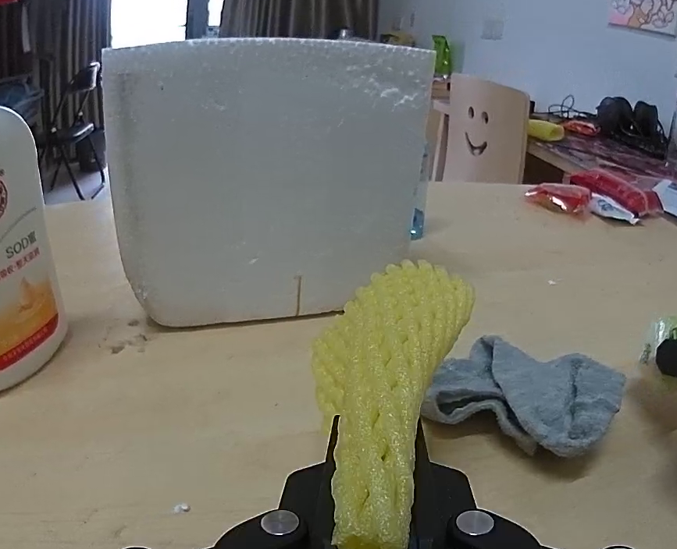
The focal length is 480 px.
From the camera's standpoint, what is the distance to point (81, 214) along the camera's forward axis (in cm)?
42.5

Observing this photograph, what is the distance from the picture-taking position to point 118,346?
256 mm

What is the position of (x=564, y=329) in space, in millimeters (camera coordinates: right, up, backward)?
(153, -36, -300)

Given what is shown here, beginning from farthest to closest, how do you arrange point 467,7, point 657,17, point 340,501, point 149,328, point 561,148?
point 467,7 → point 657,17 → point 561,148 → point 149,328 → point 340,501

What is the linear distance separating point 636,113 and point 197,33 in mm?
3147

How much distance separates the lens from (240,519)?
0.17m

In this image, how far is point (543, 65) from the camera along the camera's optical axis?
160.8 centimetres

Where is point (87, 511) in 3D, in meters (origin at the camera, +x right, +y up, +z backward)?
(-0.105, -0.094, -0.160)

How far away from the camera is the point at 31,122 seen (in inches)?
106.75

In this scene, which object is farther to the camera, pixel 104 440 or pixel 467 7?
pixel 467 7

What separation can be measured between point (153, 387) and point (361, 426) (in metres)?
0.18

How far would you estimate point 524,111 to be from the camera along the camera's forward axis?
0.87 metres

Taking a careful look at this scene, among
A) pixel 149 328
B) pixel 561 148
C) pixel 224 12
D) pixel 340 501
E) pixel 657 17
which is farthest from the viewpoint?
pixel 224 12

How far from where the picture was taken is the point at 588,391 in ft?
0.64

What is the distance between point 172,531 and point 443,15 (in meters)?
2.72

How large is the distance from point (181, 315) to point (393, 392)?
202 millimetres

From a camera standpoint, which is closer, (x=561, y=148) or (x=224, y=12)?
(x=561, y=148)

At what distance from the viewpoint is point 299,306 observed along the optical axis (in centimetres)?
28.8

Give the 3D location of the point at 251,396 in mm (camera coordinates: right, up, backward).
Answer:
(-43, -60, -230)

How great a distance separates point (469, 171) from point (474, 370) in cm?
97.5

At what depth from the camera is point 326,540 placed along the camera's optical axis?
0.07 meters

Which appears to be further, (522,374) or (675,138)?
(675,138)

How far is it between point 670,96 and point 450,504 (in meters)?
1.46
